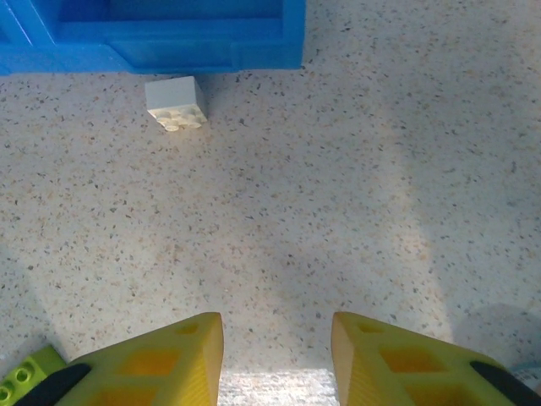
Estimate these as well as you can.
How much jaw opening does the loose white brick require?
A. 18 millimeters
B. 37 millimeters
=> B.
